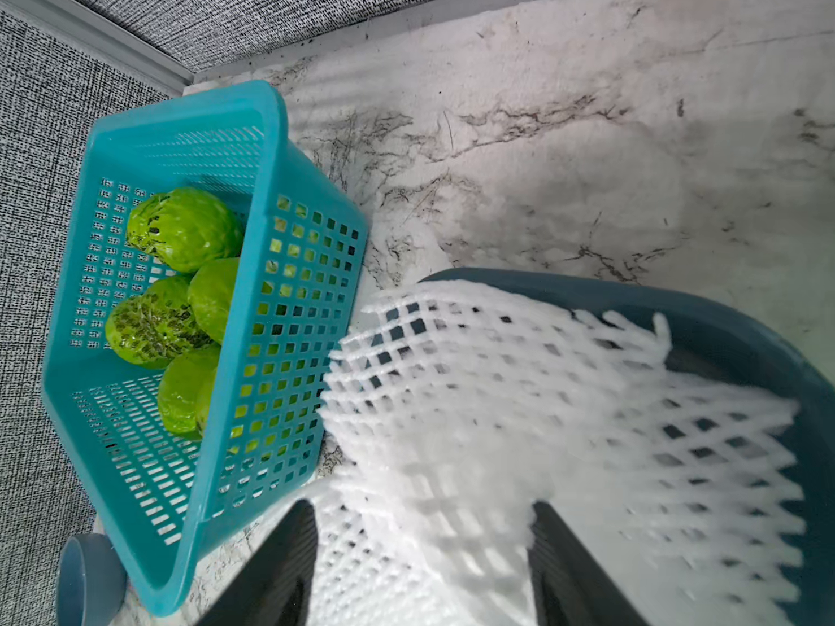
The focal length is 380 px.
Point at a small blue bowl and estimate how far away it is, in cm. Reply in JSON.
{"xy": [92, 579], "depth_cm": 44.1}
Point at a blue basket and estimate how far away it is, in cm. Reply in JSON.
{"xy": [174, 492], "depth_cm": 27.5}
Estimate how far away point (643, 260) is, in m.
0.177
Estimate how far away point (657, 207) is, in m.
0.175
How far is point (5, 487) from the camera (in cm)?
53.3
